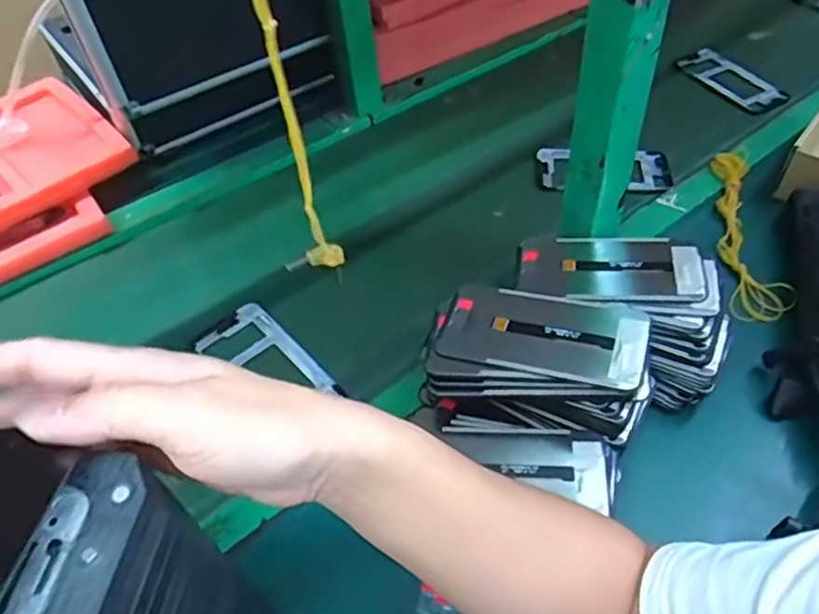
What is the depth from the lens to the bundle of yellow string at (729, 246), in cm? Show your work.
Opposite edges: (727, 152), (767, 323)
Physical size parallel to the image plane ≈ 18.8 cm
Size in the image = √((767 - 727)² + (323 - 152)²) = 176 px
Focal length ≈ 640 px
Distance = focal length · physical size / size in the image = 640 · 18.8 / 176 = 68.4 cm
